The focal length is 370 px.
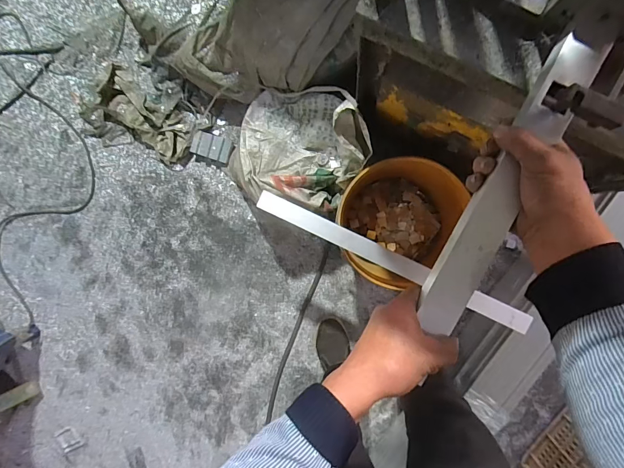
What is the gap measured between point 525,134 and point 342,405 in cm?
29.6

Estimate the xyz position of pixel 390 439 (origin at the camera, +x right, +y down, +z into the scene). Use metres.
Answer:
(0.242, 0.637, 1.139)

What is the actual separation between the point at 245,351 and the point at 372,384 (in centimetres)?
94.1

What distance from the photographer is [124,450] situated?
4.021ft

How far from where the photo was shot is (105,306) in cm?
121.8

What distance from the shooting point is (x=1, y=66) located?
119.9cm

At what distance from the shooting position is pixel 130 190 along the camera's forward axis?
1.20 m

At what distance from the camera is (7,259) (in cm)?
121.9

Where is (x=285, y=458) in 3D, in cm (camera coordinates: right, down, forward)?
(-2.2, 18.8, 30.9)

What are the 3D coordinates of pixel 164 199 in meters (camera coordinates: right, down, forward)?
(-0.482, -0.113, 1.197)

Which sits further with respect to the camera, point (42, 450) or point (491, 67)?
point (42, 450)

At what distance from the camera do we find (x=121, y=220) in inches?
47.52

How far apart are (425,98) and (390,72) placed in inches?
2.96

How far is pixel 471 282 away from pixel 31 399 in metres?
1.47

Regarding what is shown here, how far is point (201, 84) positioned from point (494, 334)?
1.06m

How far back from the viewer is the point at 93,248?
1.21 meters

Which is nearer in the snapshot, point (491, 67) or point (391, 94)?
point (491, 67)

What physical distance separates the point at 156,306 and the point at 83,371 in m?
0.34

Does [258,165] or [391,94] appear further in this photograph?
[258,165]

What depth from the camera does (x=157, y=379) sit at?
47.84 inches

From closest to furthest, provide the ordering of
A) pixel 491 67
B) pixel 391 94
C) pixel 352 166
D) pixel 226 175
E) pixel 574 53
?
pixel 574 53 → pixel 491 67 → pixel 391 94 → pixel 352 166 → pixel 226 175

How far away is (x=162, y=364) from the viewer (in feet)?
3.99

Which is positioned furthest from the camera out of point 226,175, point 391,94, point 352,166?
point 226,175
